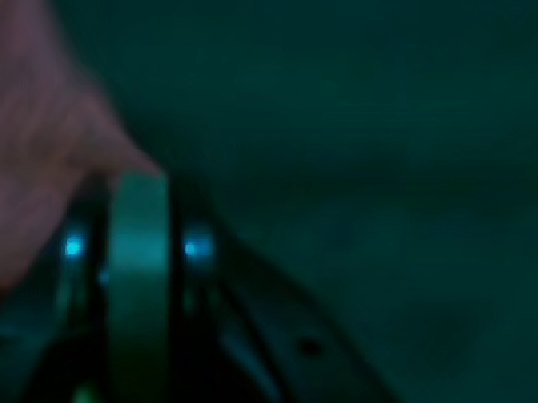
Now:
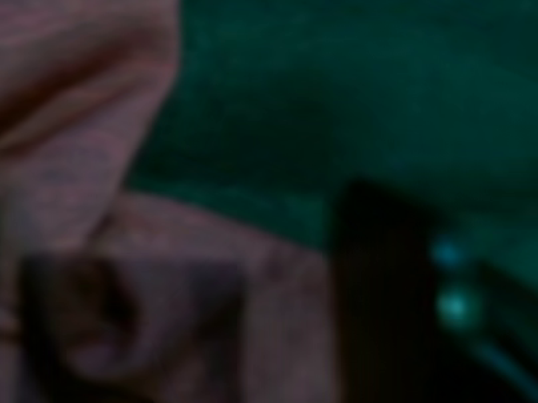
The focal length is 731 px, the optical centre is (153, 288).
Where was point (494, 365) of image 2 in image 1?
[224, 346]
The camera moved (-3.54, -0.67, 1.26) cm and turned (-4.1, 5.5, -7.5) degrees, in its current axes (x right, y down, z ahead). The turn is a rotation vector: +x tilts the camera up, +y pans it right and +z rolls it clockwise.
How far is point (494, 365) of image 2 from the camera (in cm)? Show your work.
Same point in image 1: (224, 346)
Lens distortion: small
With the camera's turn undone = (224, 346) rotated by (4.1, -5.5, 7.5) degrees = (149, 298)
Parallax in x = 149 - 494 = -345 px
Pixels from centre = 149 - 153 = -4 px
Depth = (focal length · move right - pixels from centre · move ahead) / parallax = (731 · (-3.54) - (-4) · 1.26) / (-345) = (-2587.74 - (-5.04)) / (-345) = -2582.7 / (-345) = 7.5 cm
